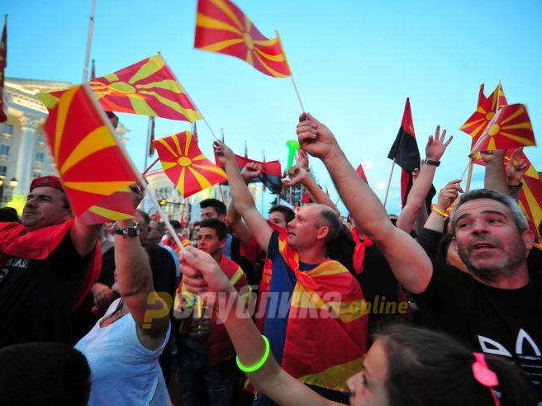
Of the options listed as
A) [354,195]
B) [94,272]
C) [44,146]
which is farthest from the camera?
[44,146]

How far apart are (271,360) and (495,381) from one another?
0.86 meters

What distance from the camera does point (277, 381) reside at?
141cm

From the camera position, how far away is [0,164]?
46.1 metres

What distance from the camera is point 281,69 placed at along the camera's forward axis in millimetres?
2193

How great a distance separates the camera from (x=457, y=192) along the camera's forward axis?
2644 mm

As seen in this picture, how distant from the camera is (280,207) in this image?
14.6 feet

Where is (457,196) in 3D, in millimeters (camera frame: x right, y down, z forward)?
(1657, -54, 2774)

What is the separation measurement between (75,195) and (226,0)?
1.49 meters

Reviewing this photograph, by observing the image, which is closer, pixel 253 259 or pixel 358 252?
pixel 358 252

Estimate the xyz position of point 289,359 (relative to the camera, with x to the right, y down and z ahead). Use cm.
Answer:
(14, 117, 235)

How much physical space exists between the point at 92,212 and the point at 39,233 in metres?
0.90

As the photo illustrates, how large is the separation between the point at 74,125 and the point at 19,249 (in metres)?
1.35

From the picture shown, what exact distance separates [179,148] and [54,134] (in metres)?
2.50

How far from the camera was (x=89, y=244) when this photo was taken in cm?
210

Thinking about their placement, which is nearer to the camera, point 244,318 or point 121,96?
point 244,318

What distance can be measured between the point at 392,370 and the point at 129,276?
141 cm

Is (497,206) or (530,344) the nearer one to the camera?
(530,344)

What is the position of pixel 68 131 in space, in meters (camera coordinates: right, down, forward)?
(-0.80, -0.28, 1.26)

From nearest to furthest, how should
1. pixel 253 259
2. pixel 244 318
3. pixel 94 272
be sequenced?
pixel 244 318
pixel 94 272
pixel 253 259

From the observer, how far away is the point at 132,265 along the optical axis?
179cm

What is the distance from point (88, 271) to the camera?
2.31m

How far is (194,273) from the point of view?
1288mm
